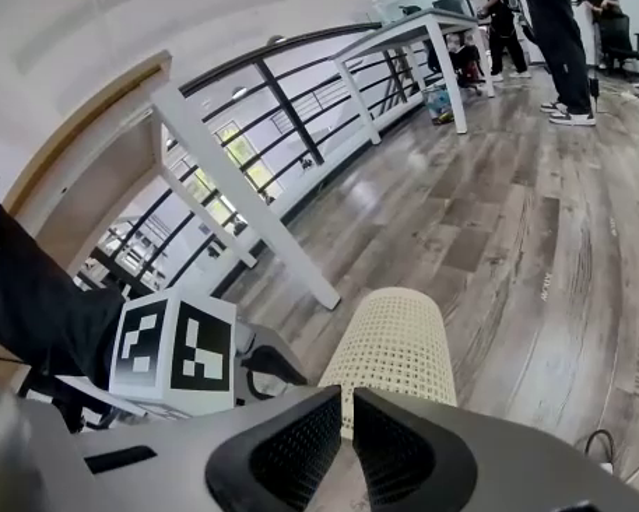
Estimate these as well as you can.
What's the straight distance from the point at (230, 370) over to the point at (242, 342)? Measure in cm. Approximately 6.7 centimetres.
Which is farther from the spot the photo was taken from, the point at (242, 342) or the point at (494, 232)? The point at (494, 232) is farther.
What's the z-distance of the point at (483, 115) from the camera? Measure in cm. Its depth is about 114.1 centimetres.
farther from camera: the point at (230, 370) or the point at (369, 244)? Looks like the point at (369, 244).
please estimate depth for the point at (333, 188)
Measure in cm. The camera is 135.7 centimetres from the point at (333, 188).
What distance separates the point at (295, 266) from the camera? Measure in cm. Depth: 55.1 centimetres.
